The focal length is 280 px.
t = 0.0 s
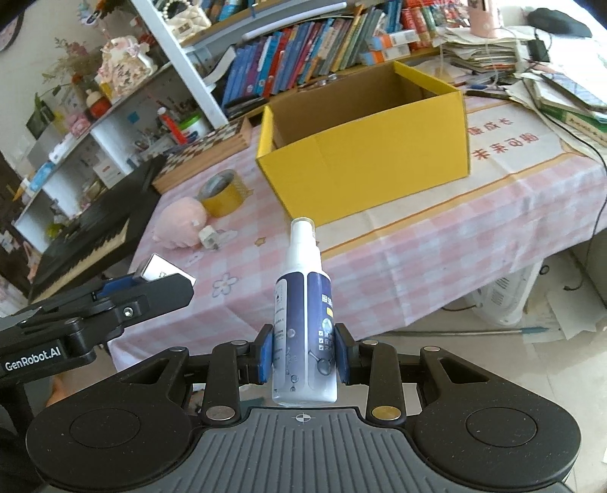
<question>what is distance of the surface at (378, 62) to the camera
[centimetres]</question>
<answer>64.3 cm.</answer>
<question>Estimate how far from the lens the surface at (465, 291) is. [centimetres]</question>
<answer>37.3 cm.</answer>
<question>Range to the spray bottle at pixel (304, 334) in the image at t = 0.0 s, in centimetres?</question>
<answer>12.4 cm.</answer>
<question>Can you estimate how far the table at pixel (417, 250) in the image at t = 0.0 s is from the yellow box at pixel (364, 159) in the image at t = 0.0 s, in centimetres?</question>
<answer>11.5 cm.</answer>
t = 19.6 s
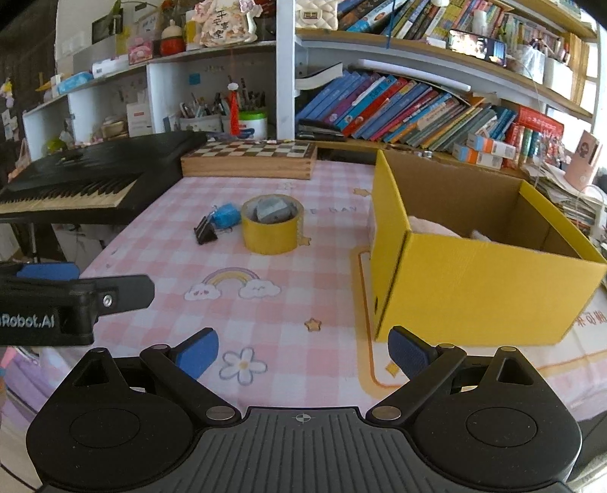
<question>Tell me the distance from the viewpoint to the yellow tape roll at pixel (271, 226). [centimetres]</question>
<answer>32.7 cm.</answer>
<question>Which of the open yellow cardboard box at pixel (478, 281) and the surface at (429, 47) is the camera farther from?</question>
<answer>The surface at (429, 47).</answer>
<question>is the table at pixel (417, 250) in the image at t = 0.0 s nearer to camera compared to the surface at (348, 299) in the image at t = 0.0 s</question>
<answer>Yes.</answer>
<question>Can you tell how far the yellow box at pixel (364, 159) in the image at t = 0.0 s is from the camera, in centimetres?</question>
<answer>28.7 cm.</answer>
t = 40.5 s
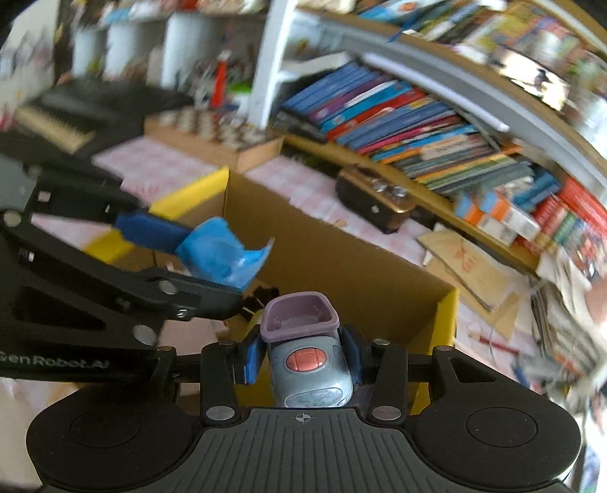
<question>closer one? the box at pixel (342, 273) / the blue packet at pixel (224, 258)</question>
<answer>The blue packet.</answer>
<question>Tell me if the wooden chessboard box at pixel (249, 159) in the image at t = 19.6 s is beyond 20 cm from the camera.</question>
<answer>Yes.</answer>
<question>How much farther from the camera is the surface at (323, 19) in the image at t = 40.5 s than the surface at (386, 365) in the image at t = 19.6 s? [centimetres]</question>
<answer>19.1 cm.</answer>
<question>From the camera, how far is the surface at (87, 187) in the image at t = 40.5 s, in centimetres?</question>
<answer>9.5 cm.</answer>
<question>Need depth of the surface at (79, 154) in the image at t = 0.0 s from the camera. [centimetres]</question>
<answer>91.7 cm.</answer>
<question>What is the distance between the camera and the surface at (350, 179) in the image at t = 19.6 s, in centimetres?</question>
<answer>56.0 cm.</answer>
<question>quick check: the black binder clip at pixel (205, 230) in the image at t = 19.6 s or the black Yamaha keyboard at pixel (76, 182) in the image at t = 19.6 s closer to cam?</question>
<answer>The black binder clip.</answer>
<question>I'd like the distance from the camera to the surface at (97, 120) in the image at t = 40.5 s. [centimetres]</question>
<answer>49.9 cm.</answer>
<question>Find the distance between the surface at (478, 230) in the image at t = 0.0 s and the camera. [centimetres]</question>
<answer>28.5 cm.</answer>
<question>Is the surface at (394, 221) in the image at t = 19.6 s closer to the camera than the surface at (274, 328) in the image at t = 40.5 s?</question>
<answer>No.</answer>
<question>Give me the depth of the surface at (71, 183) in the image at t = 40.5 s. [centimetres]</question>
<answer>8.7 cm.</answer>
